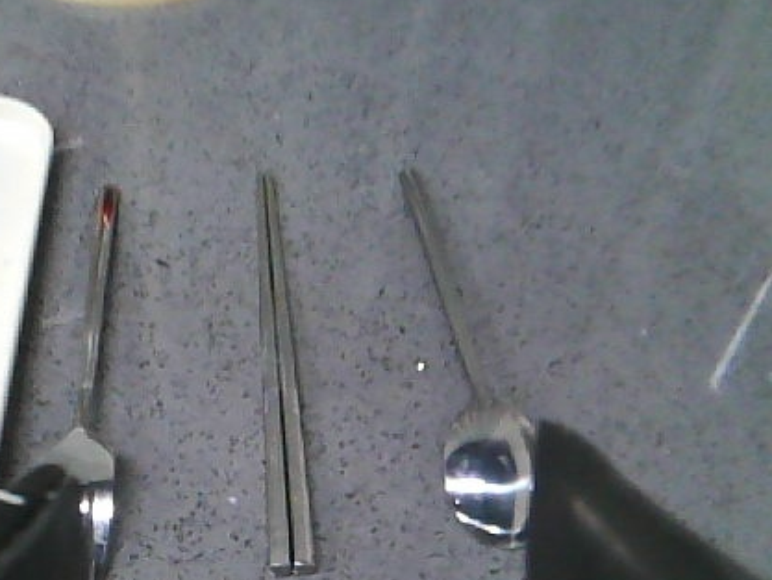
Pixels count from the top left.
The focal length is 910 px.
1. hey, is the spoon at (469, 358) to the right of the gripper right now?
yes
2. Keeping the chopsticks at (284, 371) where it is, which way must the spoon at (469, 358) be moved to reach it, right or left?
left
3. Going by the photo, to move the spoon at (469, 358) to where the fork at (87, 449) is, would you go right or left?
left
4. Is it true that advancing the gripper 9.9cm would make its fingertips overshoot the chopsticks at (284, 371)?
no
5. vertically in the picture, does the spoon at (469, 358) go down or up to reach the fork at (87, 449)?
down
